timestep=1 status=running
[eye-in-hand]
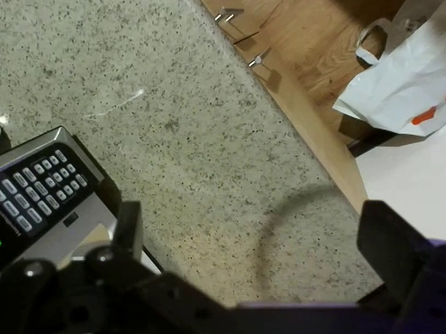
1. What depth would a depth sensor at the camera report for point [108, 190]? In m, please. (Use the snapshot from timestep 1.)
0.565 m.
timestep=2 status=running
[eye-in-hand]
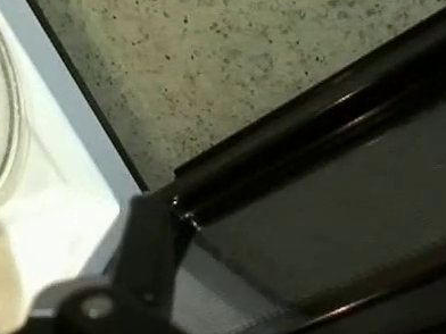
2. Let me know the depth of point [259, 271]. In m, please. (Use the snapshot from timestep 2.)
0.442 m.
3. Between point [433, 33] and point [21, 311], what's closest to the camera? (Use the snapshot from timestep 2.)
Point [433, 33].
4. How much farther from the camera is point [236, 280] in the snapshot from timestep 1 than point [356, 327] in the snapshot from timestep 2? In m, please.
0.286 m.
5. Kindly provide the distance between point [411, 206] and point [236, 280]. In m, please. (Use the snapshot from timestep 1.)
0.506 m.
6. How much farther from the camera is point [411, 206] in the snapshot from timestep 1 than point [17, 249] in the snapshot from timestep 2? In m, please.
0.266 m.
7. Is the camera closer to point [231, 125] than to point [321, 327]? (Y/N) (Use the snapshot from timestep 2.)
N.
